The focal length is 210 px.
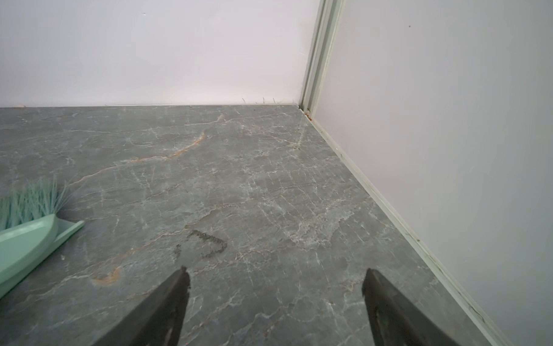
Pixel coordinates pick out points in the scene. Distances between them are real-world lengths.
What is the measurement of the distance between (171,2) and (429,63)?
413mm

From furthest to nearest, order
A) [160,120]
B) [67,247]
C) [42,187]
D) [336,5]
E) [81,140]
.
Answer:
[336,5] → [160,120] → [81,140] → [42,187] → [67,247]

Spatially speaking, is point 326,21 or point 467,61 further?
point 326,21

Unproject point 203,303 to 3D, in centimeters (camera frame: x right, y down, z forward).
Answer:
(-6.1, 10.2, 17.5)

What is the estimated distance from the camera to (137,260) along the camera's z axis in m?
0.190

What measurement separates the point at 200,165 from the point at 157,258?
0.417 feet

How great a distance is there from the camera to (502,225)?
0.740ft

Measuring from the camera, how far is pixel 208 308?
17.3 cm

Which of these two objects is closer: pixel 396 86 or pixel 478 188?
pixel 478 188

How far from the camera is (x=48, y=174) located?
9.52 inches

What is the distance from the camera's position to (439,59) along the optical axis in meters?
0.258

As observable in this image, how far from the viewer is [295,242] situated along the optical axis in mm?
229

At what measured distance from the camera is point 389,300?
78 mm

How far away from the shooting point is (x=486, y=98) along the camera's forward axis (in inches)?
8.79

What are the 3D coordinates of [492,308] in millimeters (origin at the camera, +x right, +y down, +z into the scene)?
(246, 144, 241)

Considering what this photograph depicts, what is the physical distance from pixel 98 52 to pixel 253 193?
0.360 metres

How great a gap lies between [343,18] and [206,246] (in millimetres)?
447

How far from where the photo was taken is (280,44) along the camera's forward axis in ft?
1.428

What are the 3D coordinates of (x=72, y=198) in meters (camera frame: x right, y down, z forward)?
(-0.223, 0.026, 0.224)

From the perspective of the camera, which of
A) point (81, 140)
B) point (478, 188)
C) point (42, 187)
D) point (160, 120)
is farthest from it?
point (160, 120)

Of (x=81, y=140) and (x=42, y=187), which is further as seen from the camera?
(x=81, y=140)

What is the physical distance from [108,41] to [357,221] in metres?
0.478

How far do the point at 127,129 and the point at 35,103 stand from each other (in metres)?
0.184
